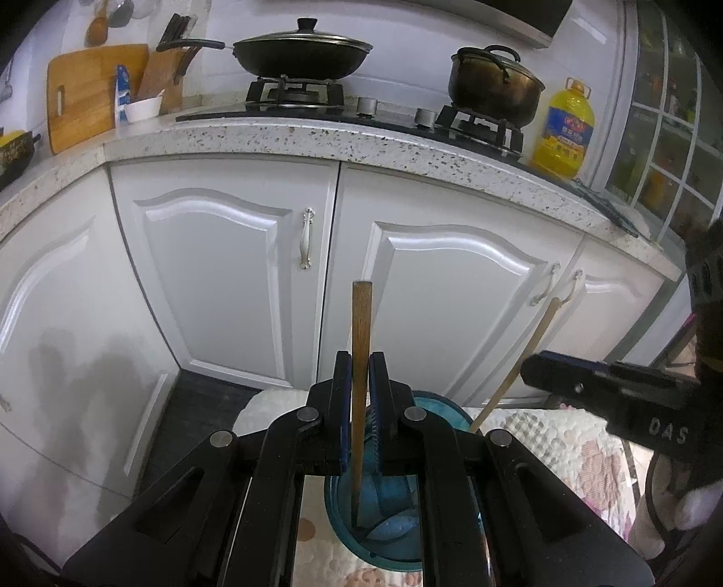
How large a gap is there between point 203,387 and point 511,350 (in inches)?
34.92

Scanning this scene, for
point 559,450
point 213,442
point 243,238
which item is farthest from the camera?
point 243,238

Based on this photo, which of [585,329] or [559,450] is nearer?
[559,450]

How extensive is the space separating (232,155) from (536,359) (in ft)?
1.356

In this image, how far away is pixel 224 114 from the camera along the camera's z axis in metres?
0.339

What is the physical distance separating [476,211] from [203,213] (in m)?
0.429

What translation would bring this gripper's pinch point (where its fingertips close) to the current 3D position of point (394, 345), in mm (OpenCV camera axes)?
(80, 73, 456)

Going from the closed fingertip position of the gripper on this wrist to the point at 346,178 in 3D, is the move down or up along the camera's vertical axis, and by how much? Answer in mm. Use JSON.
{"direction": "up", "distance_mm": 195}

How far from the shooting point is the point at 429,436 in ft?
0.228

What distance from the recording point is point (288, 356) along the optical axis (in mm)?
641

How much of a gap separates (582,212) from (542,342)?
0.358 meters

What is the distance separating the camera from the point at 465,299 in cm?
48.8

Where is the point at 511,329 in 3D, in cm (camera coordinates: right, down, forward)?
(33.6, 7.5, 53.8)

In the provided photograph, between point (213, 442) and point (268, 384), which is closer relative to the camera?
point (213, 442)

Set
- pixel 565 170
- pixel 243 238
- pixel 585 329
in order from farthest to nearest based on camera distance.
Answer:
pixel 565 170
pixel 585 329
pixel 243 238

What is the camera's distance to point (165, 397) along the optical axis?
64.8 centimetres

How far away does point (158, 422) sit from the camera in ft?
1.969

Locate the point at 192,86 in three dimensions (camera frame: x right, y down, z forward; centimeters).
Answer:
(-55.5, -70.1, 61.0)

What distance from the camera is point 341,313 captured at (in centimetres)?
53.1

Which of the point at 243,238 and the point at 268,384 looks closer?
the point at 243,238

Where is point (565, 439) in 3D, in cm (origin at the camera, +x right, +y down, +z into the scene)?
(30.9, 21.4, 28.5)

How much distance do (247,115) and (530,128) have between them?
0.867m

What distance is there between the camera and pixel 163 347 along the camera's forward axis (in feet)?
2.112

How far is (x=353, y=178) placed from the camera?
0.357 meters

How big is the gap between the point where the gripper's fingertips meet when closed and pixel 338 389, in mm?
38

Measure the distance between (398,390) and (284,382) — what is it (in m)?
0.695

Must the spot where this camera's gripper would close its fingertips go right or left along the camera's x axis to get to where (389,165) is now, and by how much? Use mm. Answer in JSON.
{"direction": "right", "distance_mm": 40}
